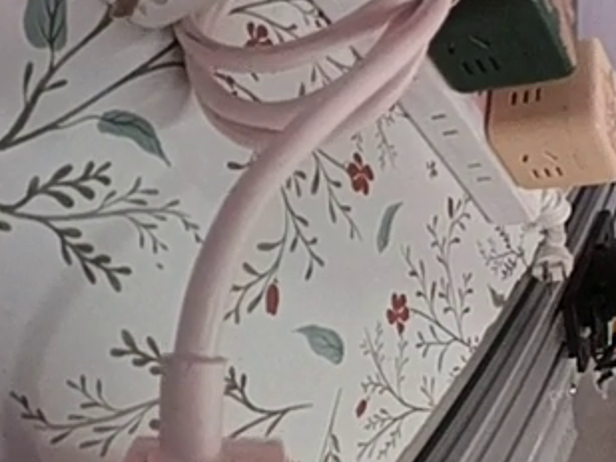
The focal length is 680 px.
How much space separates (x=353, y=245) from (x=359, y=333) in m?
0.035

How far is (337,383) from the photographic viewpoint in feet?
0.837

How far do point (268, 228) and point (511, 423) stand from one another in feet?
0.820

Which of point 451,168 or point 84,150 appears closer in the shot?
point 84,150

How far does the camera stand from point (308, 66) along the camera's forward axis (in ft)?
0.851

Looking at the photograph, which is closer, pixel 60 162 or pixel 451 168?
pixel 60 162

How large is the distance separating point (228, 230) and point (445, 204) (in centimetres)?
24.6

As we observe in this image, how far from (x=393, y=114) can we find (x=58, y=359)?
0.203 metres

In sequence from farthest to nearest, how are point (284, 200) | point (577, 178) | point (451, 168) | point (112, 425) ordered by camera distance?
point (451, 168) → point (577, 178) → point (284, 200) → point (112, 425)

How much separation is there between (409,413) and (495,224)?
137 mm

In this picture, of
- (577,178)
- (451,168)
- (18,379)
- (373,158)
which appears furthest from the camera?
(451,168)

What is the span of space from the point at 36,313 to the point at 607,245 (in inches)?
21.20

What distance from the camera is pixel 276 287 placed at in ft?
0.762

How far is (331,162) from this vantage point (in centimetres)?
26.6

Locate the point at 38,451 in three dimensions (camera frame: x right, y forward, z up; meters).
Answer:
(-0.065, 0.153, -0.055)

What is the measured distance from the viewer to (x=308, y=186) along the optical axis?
253 mm

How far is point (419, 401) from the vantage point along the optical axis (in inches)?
12.09

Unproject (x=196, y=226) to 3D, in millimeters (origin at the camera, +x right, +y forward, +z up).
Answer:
(-34, 205, 2)

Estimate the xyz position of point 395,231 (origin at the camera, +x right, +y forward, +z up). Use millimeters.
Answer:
(39, 302, 0)

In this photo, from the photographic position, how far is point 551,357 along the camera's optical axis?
470 mm

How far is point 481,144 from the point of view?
322 millimetres

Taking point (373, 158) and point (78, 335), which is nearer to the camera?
point (78, 335)

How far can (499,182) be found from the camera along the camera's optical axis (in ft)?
1.135
